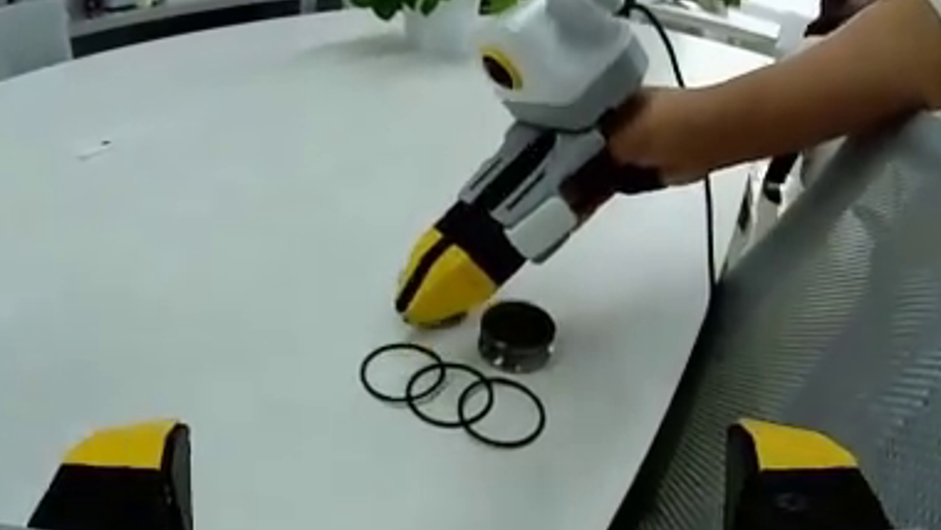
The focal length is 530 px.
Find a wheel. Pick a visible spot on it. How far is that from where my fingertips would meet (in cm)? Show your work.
Where the fingertips would meet: at (496, 438), depth: about 11.6 cm
Wheel: at (516, 330), depth: about 27.8 cm
Ahead = object depth - fingertip depth = 27.8 - 11.6 = 16.2 cm
Right of the fingertips: about 1.5 cm
Down from the fingertips: about 1.6 cm
Total distance = sqrt(ahead^2 + right^2 + down^2) = sqrt(16.2^2 + 1.5^2 + 1.6^2) = 16.3 cm
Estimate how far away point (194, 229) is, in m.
0.363
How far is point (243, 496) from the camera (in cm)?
18.1
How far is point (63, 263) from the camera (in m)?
0.298
